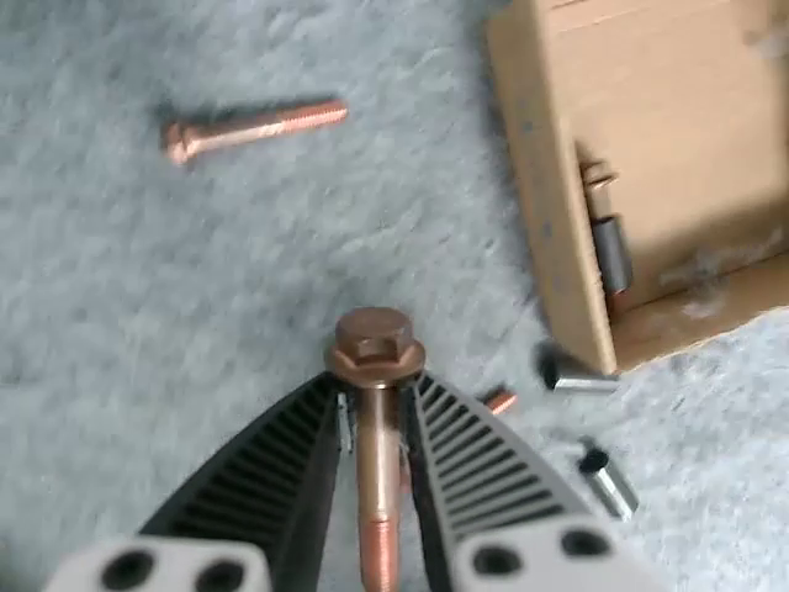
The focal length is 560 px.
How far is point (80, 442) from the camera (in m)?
0.247
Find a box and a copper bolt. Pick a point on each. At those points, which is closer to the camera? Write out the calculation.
Box: at (670, 89), depth ≈ 26.6 cm
Copper bolt: at (188, 141), depth ≈ 22.1 cm
Compare the depths: 22.1 < 26.6
Closer: copper bolt
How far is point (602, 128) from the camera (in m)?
0.264
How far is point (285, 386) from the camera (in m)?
0.259
